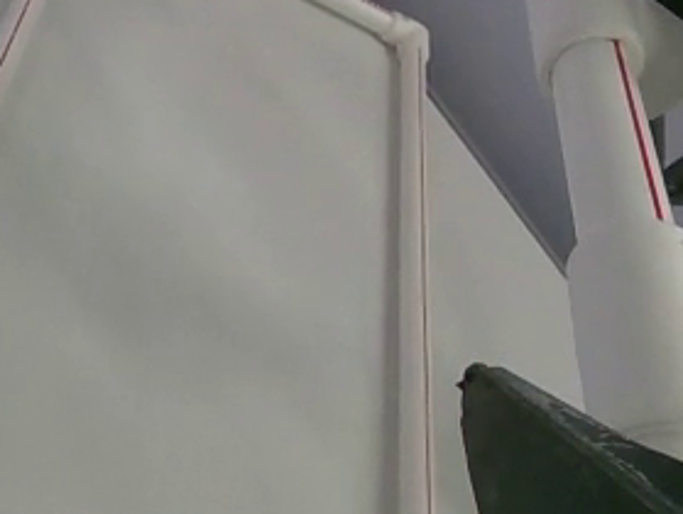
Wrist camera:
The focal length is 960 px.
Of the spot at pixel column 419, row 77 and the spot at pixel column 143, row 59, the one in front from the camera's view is the spot at pixel column 143, row 59.
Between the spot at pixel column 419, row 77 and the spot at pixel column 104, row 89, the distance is 37.4 cm.
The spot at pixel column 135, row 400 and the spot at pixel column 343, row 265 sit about 25.0 cm from each other.
